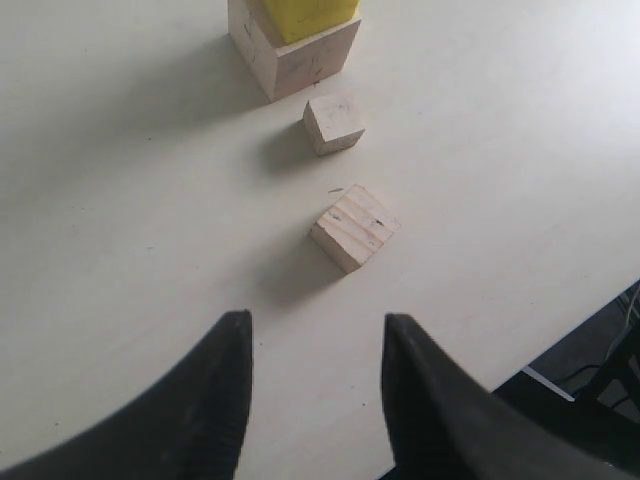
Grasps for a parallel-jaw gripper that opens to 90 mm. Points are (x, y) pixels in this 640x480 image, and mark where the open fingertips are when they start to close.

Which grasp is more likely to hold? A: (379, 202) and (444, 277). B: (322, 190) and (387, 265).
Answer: B

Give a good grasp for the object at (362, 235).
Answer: [[321, 201], [381, 261]]

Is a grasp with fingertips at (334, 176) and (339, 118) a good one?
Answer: No

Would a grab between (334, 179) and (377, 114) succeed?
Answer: No

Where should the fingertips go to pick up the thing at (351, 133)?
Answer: [[295, 142], [365, 114]]

